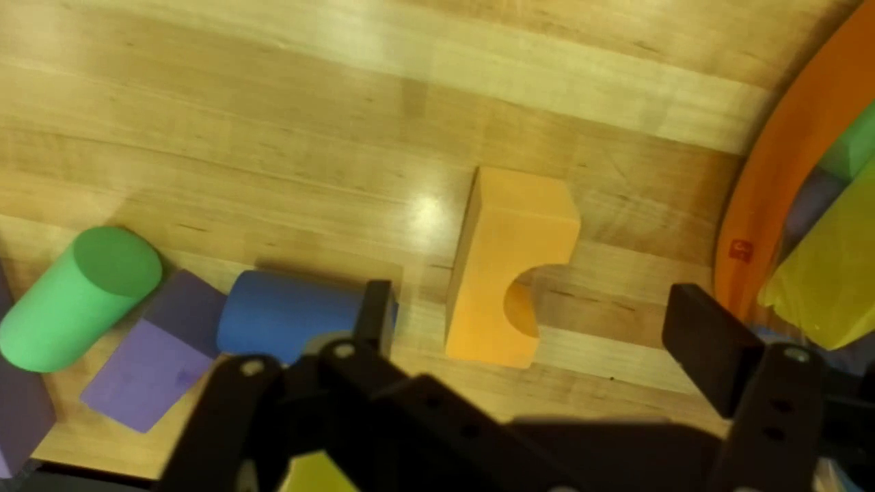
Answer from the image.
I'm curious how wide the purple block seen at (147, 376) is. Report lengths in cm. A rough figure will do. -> Approximately 4 centimeters.
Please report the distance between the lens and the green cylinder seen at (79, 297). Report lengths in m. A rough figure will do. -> Approximately 0.21 meters.
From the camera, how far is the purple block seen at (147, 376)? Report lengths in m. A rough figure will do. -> Approximately 0.23 meters.
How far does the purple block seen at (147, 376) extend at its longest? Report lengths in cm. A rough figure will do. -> Best guess, 8 centimeters.
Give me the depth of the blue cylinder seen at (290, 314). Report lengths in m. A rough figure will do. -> Approximately 0.22 meters.
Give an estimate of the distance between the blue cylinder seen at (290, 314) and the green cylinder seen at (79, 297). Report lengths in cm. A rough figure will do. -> Roughly 9 centimeters.
